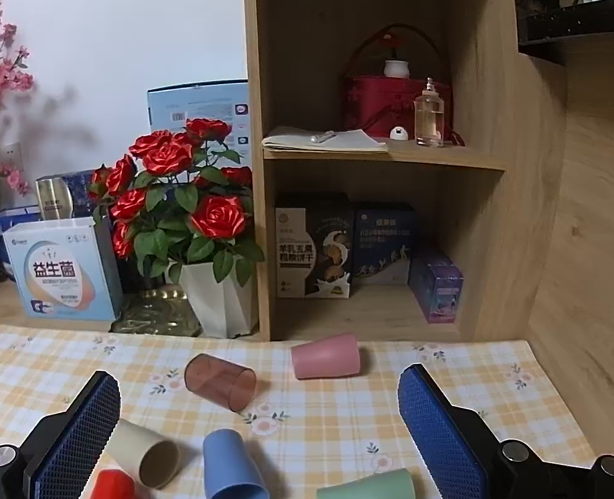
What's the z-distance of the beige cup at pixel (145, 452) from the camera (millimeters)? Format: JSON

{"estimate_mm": 366}

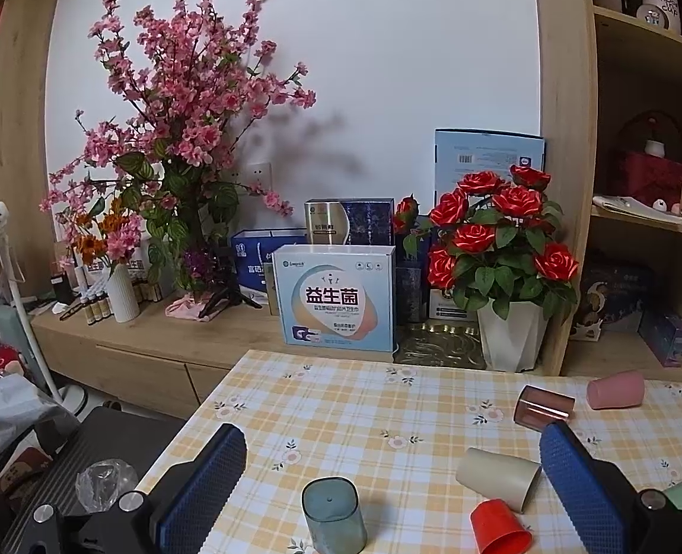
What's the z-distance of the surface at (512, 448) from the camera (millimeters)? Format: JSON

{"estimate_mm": 477}

